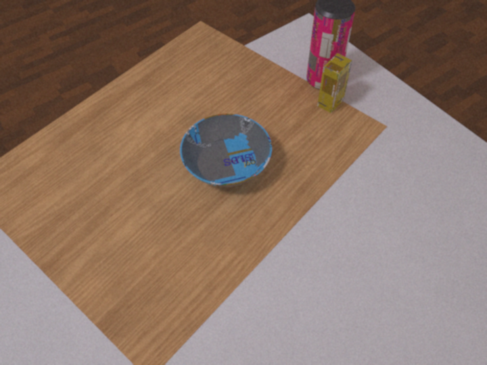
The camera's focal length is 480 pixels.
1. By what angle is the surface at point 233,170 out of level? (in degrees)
0 deg.
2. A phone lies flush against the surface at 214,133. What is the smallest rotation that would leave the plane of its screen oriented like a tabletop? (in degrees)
52 deg.
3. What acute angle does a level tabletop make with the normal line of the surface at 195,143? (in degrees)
36 deg.
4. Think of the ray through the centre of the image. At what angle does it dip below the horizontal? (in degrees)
55 deg.
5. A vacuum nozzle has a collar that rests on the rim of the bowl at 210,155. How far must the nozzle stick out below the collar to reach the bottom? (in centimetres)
2.9cm.
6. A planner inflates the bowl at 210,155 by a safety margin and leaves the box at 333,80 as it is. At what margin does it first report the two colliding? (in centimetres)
11.1cm.
